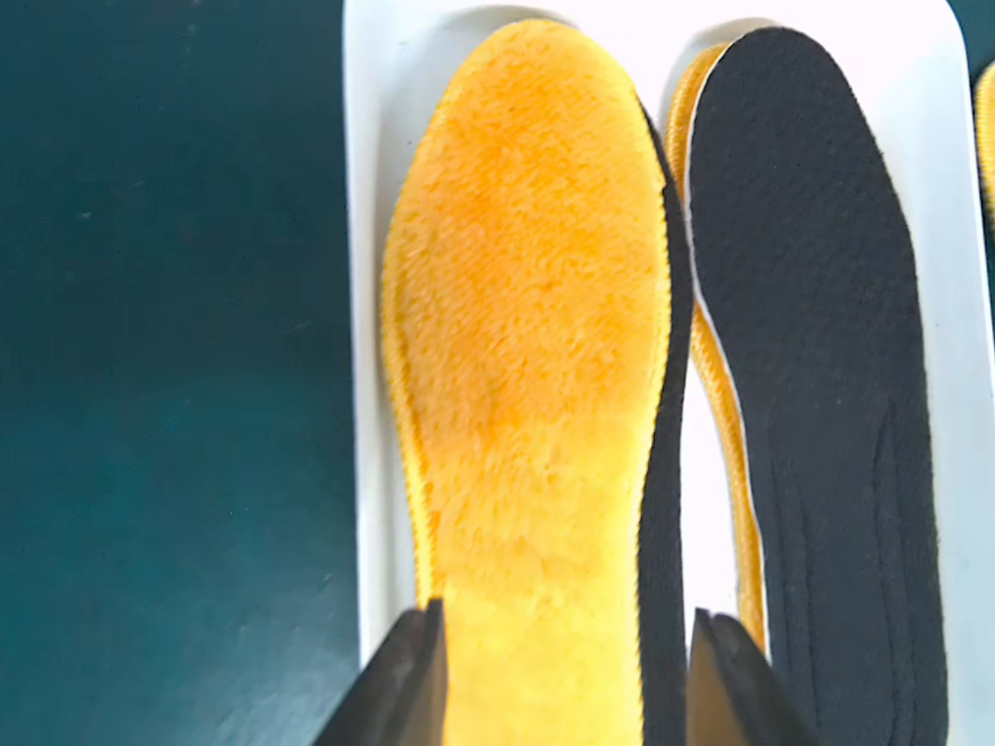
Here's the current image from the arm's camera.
If the black insole near (794,210)'s image x-coordinate (increasing rightward) were mistakenly reported using the orange-yellow fleecy insole near (527,287)'s, would the value be too large or too small?
Answer:
Too small.
Facing the lens head-on, would the black insole near (794,210) be off to your left or right?
Answer:
Left.
